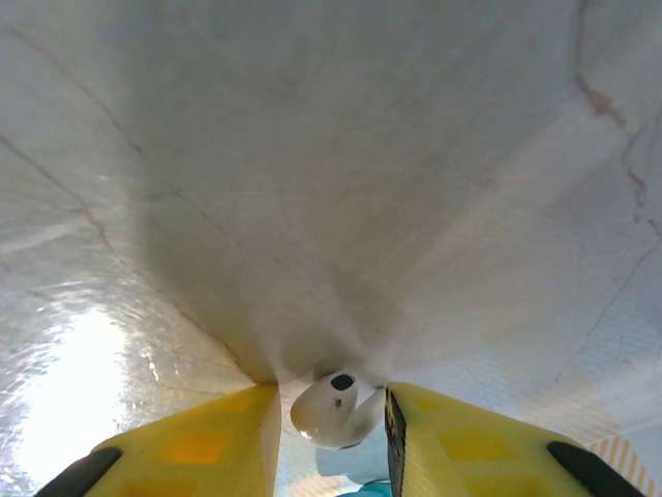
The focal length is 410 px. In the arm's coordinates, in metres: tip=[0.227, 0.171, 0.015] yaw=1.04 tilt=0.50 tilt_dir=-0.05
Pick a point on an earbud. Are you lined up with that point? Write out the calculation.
Earbud: at (333, 407)
Going straight down, the gripper lands at: (332, 403)
Error right in the image ~ -0.001 m
Error up in the image ~ 0.005 m
Image right, in the arm's axes = (cos(yaw), sin(yaw)) = (cos(1.04), sin(1.04)) = (0.506, 0.862)
Image up, in the arm's axes = (-sin(yaw), cos(yaw)) = (-0.862, 0.506)
Move = error right * image right + error up * image up = -0.001 * (0.506, 0.862) + 0.005 * (-0.862, 0.506) = (-0.005, 0.002) m
Target = tip + move = (0.227, 0.171) + (-0.005, 0.002) = (0.222, 0.173) m
Length of the move = sqrt((-0.005)**2 + 0.002**2) = 0.005 m
Lined up (within 0.02 m)? 0.005 < 0.02, so yes
